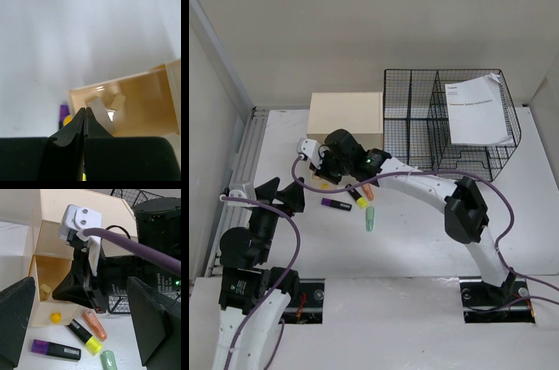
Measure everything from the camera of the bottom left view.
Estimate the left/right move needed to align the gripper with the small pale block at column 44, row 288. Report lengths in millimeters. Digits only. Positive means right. -76
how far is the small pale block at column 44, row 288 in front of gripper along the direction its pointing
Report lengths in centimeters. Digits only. 11.9
